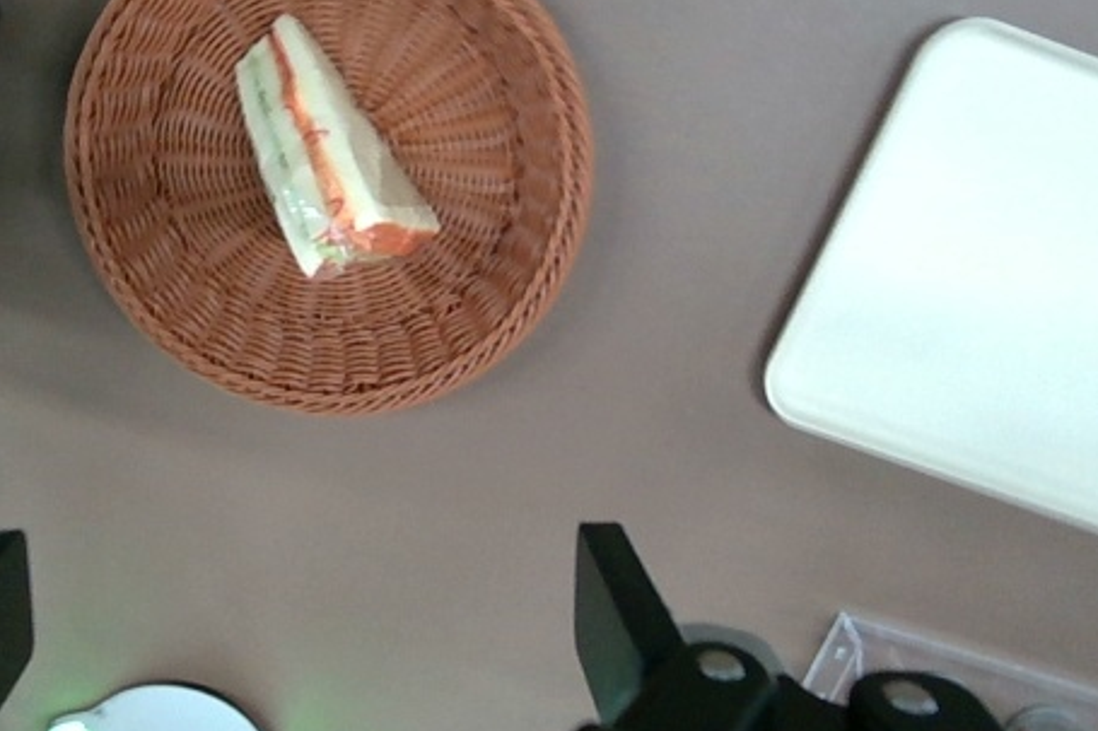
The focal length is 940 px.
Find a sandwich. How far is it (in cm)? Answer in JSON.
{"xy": [326, 145], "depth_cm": 46.8}
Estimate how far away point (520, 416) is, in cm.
61.3
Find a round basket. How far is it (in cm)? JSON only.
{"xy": [167, 271], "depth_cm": 56.6}
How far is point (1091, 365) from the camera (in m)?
0.58
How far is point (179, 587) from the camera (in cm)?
66.3
